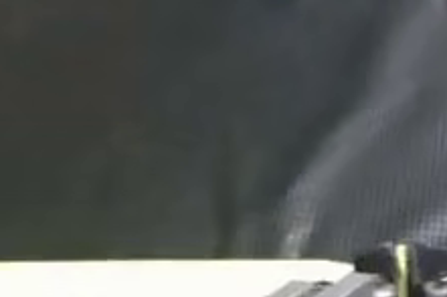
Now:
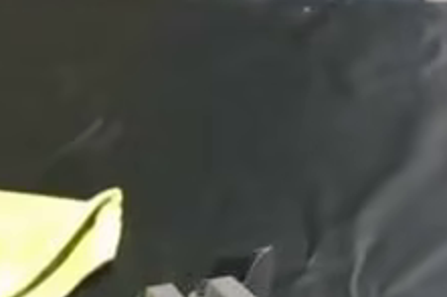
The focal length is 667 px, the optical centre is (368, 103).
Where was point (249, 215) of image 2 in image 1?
[148, 192]
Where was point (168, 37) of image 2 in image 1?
out of view
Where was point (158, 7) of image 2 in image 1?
out of view
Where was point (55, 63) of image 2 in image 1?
out of view
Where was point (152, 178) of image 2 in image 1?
[24, 146]
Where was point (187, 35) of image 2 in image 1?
out of view
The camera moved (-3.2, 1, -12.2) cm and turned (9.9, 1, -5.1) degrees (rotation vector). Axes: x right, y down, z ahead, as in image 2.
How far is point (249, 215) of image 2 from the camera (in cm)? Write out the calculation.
In image 1: (148, 192)
Lens distortion: small
Without the rotation = (148, 192) rotated by (-9.9, -1, 5.1) degrees = (114, 292)
Disparity in x = 114 − 249 = -135 px
Pixels from centre = 114 − 368 = -254 px
Depth = (focal length × move right − pixels from centre × move ahead) ÷ disparity = (667 × (-3.2) − (-254) × (-12.2)) ÷ (-135) = (-2134.4 − 3098.8) ÷ (-135) = -5233.2 ÷ (-135) = 38.8 cm
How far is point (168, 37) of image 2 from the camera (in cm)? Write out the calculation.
In image 1: out of view, so can't triangulate
Depth by eye ≈ 58.5 cm
